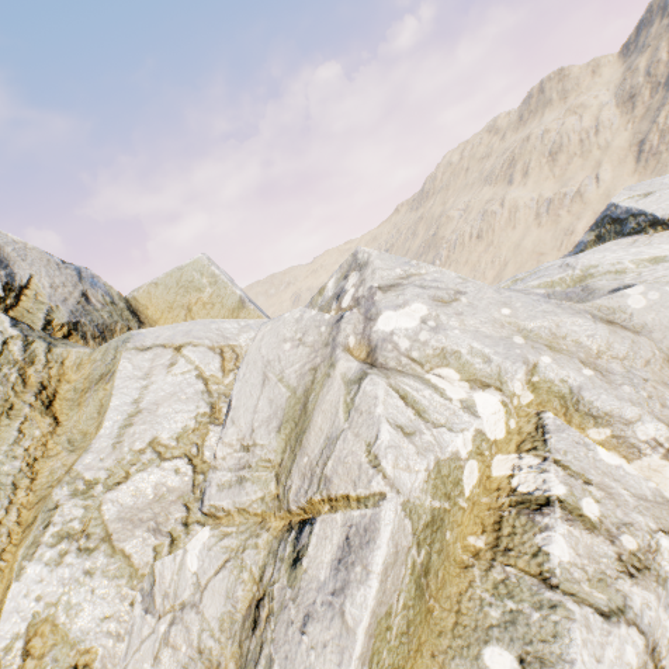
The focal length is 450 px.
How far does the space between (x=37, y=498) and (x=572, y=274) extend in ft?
47.2

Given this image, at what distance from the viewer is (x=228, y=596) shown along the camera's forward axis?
17.7 feet

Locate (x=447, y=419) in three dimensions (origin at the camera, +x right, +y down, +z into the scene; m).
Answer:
(1.17, 0.87, 4.59)

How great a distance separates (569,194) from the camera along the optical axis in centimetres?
6252

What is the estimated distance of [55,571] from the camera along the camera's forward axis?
691cm

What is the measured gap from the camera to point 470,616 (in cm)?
387

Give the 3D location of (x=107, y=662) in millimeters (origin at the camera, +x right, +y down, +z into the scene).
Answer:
(-3104, 4499, 6305)

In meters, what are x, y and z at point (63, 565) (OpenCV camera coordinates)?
(-4.09, 3.50, 6.97)

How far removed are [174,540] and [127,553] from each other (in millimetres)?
708

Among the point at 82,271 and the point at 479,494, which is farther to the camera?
the point at 82,271

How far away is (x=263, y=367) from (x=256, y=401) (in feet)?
1.77

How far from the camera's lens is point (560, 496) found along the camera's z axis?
4.01 m

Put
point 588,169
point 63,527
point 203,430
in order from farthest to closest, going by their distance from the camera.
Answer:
point 588,169 > point 203,430 > point 63,527

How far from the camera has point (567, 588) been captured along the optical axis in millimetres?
3568

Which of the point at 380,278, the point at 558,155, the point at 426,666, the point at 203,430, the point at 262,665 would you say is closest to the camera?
the point at 426,666

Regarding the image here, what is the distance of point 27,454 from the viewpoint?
8463 mm

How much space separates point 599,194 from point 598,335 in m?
63.8

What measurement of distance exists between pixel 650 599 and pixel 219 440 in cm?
533

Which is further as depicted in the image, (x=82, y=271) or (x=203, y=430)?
(x=82, y=271)

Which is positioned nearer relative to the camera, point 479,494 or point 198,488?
point 479,494

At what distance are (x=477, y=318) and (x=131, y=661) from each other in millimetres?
6124

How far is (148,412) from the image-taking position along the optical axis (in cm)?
862

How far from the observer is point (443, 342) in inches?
215
